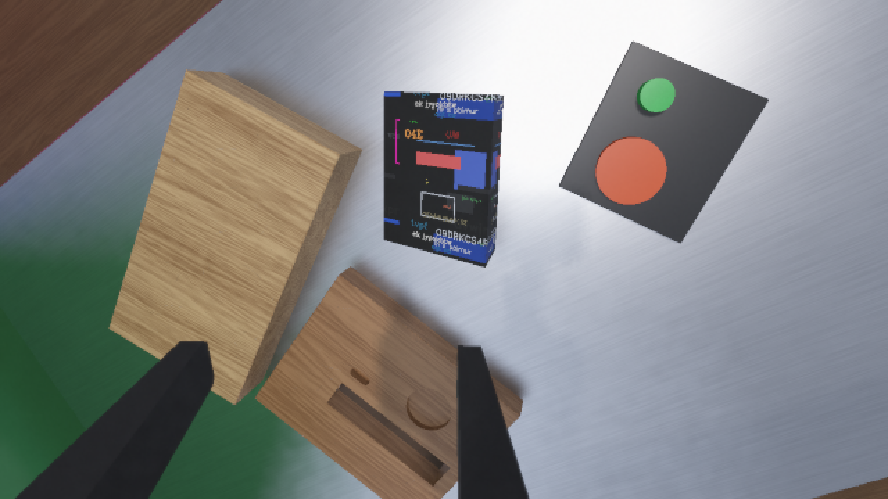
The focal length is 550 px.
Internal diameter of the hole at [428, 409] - 36 mm
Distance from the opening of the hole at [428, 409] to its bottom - 6 mm
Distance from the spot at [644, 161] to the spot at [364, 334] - 237 mm
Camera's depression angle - 70°
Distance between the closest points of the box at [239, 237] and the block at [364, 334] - 7 mm
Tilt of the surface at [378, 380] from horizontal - 0°
